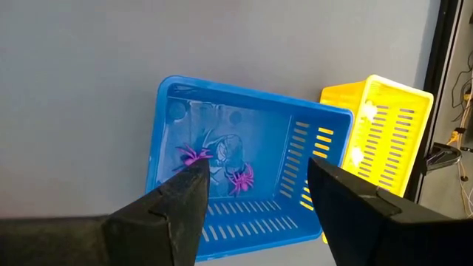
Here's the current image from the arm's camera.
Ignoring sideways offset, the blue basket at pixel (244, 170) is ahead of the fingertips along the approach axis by 9.9cm.
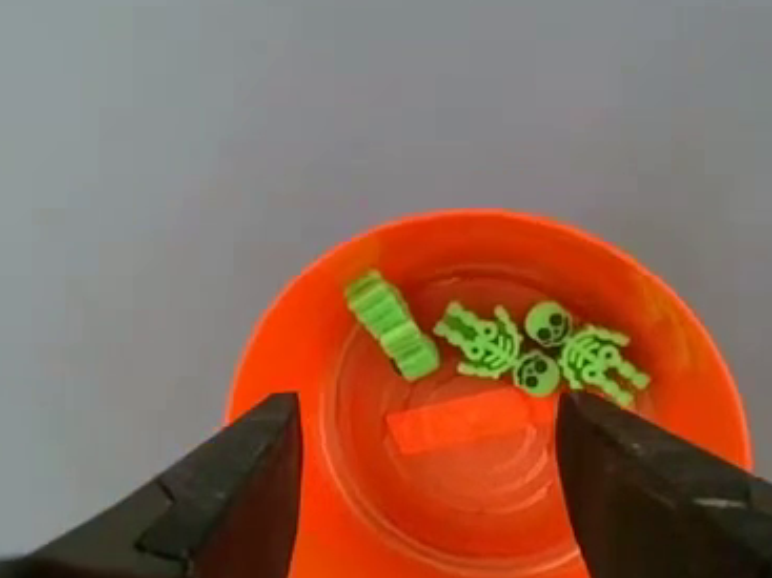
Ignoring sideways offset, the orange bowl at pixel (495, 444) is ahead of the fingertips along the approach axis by 7.4cm.
